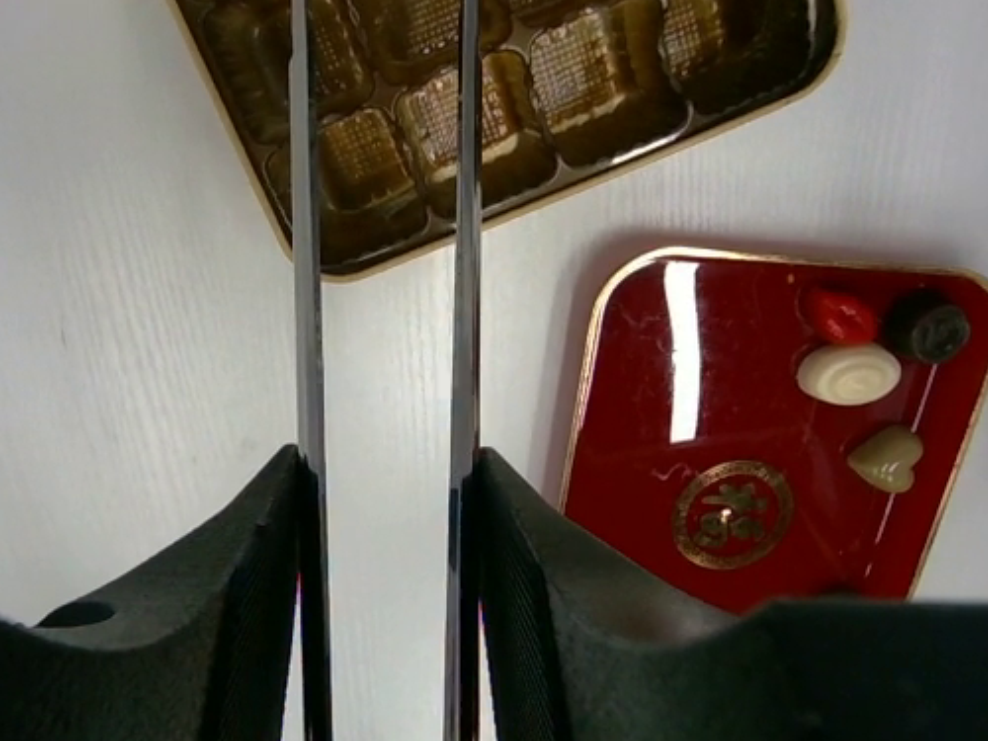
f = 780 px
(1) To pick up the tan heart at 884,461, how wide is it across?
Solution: 2.7 centimeters.
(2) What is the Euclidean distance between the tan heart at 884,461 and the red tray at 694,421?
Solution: 8.2 centimeters.
